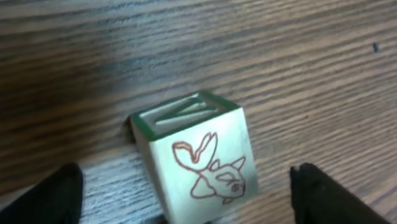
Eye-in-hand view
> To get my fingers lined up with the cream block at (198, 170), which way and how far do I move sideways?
Maybe 0.5cm right.
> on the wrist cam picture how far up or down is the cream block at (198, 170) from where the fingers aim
That's 0.7cm up, gripper frame.
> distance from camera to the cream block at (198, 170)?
It's 9.0cm away.
